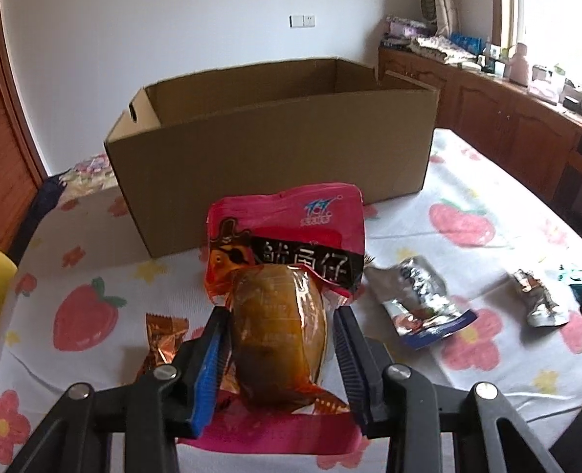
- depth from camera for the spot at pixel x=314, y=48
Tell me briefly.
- The spot at pixel x=314, y=48 sits 1.710 m from the camera.
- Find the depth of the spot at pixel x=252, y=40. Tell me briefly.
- Along the camera's viewing axis, the spot at pixel x=252, y=40 is 1.570 m out.
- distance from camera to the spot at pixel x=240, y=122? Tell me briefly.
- From the lens, the spot at pixel x=240, y=122 is about 0.205 m away.
